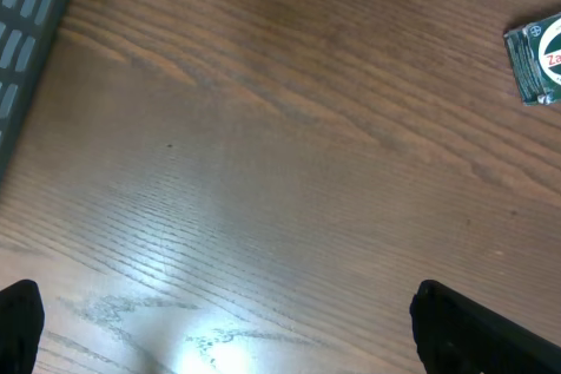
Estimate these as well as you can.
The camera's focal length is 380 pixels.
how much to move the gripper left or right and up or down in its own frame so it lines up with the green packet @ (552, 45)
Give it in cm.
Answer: The gripper should go 24.7 cm to the right and 3.0 cm up.
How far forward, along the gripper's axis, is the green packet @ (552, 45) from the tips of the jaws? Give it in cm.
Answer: About 22.7 cm, forward only.
